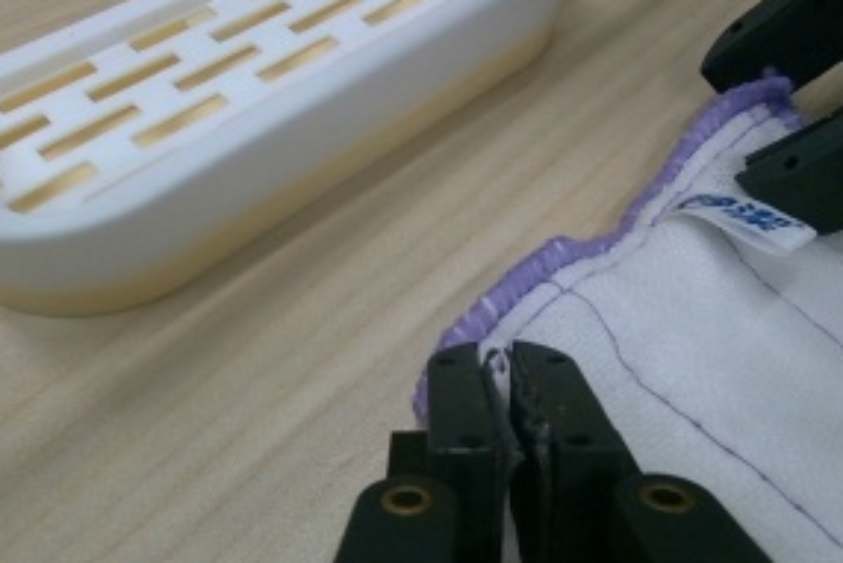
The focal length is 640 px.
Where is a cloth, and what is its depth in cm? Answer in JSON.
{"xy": [832, 378], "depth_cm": 10.7}
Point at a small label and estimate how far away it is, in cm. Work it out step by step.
Position in the image: (750, 222)
Endpoints: (691, 198), (803, 243)
Size in pixels = sqrt((803 - 691)**2 + (243 - 198)**2) = 121 px
True size ~ 2.2 cm
Depth = focal length * true size / size in pixels = 640 * 2.2 / 121 = 11.6 cm
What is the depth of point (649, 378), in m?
0.102
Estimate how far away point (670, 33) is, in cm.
18.4
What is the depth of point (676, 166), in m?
0.136
